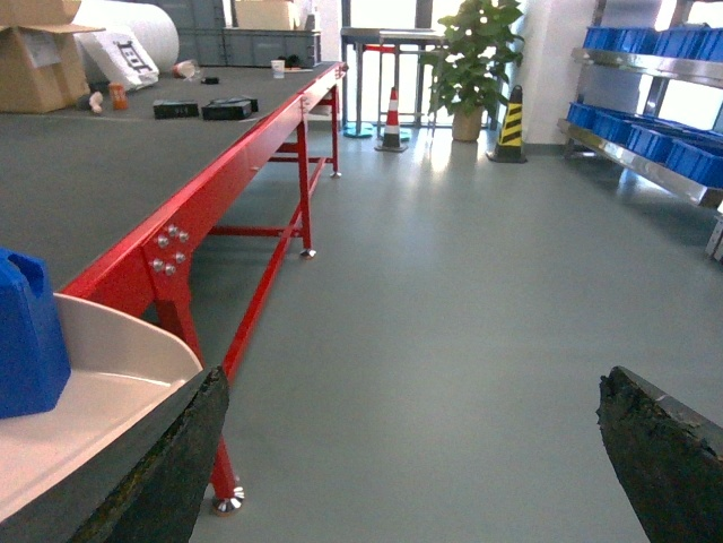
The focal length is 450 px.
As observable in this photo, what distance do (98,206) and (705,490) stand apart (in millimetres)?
928

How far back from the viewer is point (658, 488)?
80 mm

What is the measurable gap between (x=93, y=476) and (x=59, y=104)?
1.88m

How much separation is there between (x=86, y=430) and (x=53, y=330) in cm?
6.3

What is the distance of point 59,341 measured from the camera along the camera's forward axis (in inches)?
10.55

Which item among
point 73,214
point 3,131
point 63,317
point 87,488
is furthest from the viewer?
point 3,131

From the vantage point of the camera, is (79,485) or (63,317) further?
(63,317)

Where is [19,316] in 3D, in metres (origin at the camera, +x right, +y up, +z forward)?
(-0.185, -0.019, 0.235)

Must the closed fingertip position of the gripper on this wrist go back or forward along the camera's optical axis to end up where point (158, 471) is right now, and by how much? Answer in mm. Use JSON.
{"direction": "back", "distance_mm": 29}

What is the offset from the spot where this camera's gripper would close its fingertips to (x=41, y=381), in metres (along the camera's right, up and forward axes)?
(-0.192, -0.034, 0.147)

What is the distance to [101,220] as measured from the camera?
0.75m

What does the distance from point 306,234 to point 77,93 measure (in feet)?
3.73

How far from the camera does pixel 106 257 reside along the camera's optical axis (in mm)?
649

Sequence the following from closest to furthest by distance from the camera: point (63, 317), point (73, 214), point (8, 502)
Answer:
point (8, 502)
point (63, 317)
point (73, 214)

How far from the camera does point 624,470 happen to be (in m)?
0.09

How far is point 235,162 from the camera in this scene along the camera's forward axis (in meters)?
1.09

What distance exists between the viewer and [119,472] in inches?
2.65

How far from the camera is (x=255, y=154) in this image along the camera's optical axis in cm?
125.2

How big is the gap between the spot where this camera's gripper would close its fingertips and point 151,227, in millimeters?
742

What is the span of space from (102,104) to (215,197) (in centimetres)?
101.4

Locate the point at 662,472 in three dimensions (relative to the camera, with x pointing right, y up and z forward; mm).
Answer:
(51, -34, 78)

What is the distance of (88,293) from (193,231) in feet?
1.04

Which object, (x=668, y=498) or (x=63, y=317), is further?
(x=63, y=317)

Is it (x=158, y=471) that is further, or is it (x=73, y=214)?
(x=73, y=214)

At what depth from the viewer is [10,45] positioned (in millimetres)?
1347

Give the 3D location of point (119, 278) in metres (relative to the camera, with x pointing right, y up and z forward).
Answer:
(-0.353, 0.001, 0.631)

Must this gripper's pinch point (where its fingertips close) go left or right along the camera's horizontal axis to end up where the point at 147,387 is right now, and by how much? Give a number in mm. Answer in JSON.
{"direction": "left", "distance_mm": 147}
